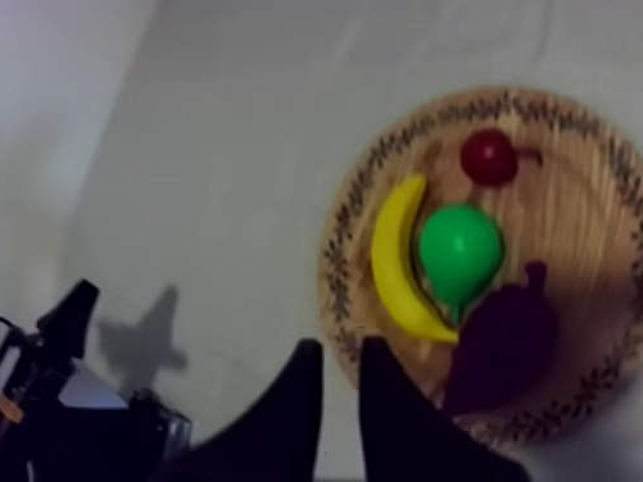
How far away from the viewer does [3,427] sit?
0.388 meters

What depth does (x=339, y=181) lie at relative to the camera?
509mm

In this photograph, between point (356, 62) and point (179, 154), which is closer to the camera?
point (356, 62)

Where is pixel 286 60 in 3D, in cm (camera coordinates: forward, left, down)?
(60.7, 4.6, -22.9)

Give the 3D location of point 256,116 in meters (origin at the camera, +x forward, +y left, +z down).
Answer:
(0.609, 0.083, -0.156)

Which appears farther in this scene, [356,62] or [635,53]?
[356,62]

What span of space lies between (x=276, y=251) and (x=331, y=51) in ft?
0.806

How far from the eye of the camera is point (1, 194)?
0.752 meters

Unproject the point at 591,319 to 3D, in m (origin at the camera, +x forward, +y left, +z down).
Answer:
(0.334, -0.202, 0.060)

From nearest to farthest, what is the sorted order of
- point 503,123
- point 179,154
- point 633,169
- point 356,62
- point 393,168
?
point 633,169 < point 503,123 < point 393,168 < point 356,62 < point 179,154

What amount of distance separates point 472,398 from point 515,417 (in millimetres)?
41

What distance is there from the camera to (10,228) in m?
0.774

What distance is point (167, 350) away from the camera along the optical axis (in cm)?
59.6

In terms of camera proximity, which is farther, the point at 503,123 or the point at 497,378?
the point at 503,123

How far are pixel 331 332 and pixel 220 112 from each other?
0.356 m

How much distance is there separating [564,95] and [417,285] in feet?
0.711

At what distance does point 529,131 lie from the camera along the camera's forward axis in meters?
0.400

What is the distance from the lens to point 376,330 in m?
0.436

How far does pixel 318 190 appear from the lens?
0.521 metres

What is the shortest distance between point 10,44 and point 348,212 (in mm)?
691

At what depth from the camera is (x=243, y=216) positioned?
22.59 inches

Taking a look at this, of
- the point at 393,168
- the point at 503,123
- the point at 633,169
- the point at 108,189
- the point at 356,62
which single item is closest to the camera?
the point at 633,169

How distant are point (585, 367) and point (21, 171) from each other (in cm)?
88.7
